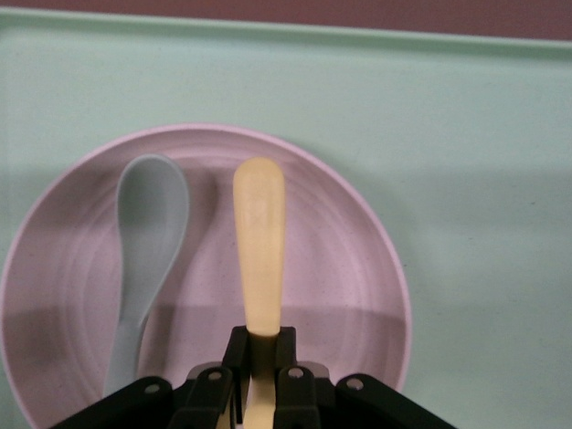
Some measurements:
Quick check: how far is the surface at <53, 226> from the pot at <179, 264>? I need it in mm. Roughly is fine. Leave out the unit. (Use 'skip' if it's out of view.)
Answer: skip
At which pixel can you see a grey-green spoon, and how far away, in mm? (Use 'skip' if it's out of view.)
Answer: <145, 243>, 166mm
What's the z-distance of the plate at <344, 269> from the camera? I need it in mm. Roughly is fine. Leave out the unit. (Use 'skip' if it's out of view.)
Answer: 185
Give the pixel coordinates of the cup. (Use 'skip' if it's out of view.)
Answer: skip
